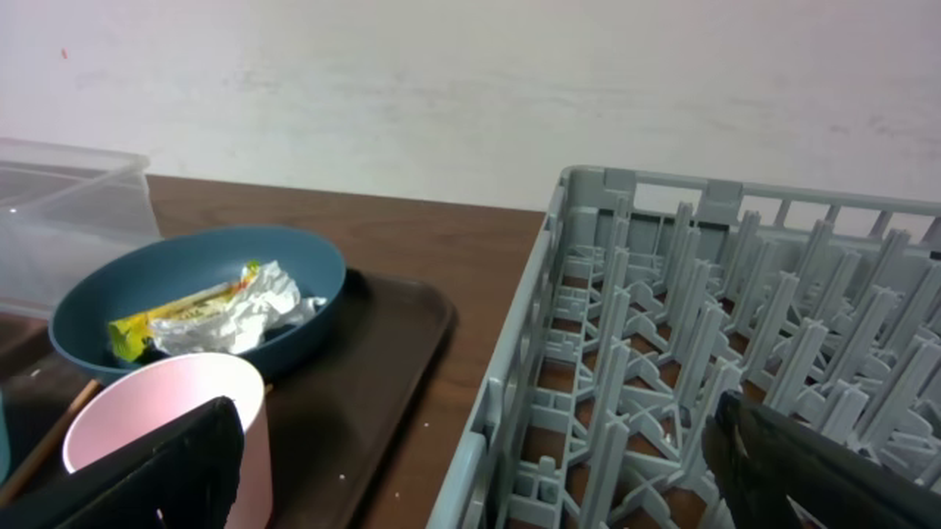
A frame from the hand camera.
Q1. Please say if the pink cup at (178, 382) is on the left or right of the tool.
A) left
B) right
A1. A)

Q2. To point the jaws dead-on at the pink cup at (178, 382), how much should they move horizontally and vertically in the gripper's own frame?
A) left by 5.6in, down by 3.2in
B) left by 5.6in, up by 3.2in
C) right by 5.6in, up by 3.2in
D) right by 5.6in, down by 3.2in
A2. A)

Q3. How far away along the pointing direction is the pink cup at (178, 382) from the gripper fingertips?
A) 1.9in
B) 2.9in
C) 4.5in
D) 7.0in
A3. C)

